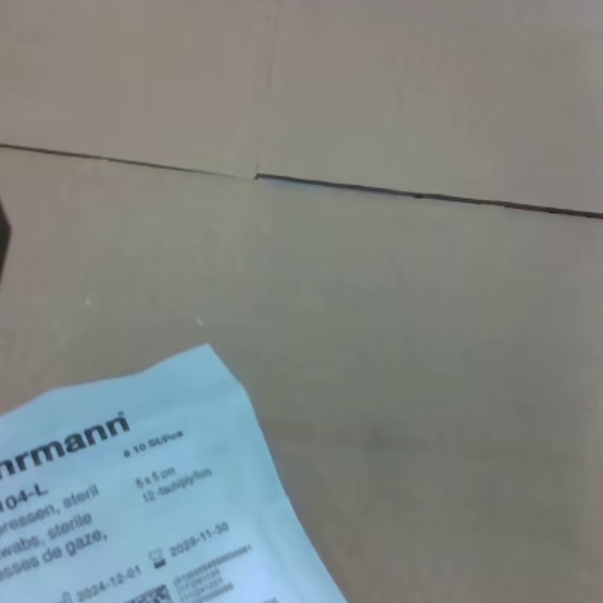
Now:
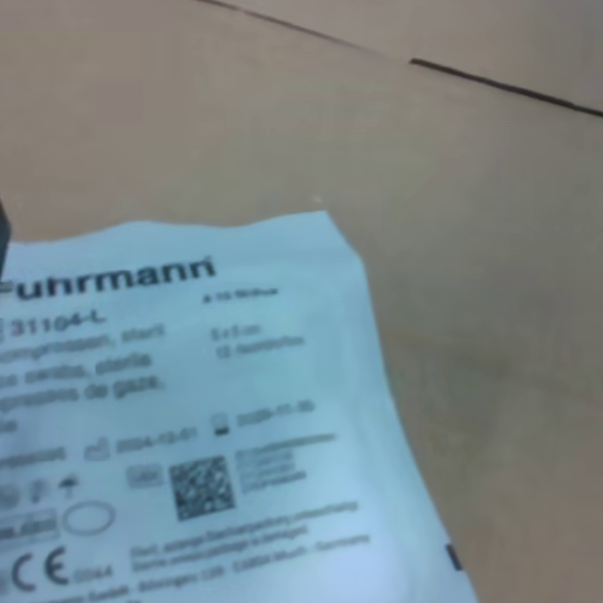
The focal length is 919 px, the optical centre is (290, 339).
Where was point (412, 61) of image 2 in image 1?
[257, 177]
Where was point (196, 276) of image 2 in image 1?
[114, 434]
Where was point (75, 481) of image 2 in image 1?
out of view
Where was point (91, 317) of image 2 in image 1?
[35, 491]
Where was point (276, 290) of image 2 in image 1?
[182, 432]
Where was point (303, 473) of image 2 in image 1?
[230, 584]
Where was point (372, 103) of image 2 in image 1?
[230, 223]
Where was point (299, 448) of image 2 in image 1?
[223, 564]
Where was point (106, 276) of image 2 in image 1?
[40, 450]
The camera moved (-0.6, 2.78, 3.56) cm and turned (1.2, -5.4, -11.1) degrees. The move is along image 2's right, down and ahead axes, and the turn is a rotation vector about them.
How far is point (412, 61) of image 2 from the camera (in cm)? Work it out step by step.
In image 1: (257, 177)
Lens distortion: small
Without the rotation = (257, 177) rotated by (-1.2, 5.4, 11.1) degrees = (373, 201)
Parallax in y = 201 - 61 = 140 px
Pixels from centre = 201 - 339 = -138 px
Depth = (focal length * move down - pixels from centre * move ahead) / parallax = (919 * 2.78 - (-138) * 3.56) / 140 = (2554.82 - (-491.28)) / 140 = 3046.1 / 140 = 21.8 cm
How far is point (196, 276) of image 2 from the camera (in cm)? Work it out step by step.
In image 1: (114, 434)
Lens distortion: small
Without the rotation = (114, 434) rotated by (-1.2, 5.4, 11.1) degrees = (185, 425)
Parallax in y = 425 - 276 = 149 px
Pixels from centre = 425 - 339 = 86 px
Depth = (focal length * move down - pixels from centre * move ahead) / parallax = (919 * 2.78 - 86 * 3.56) / 149 = (2554.82 - 306.16) / 149 = 2248.66 / 149 = 15.1 cm
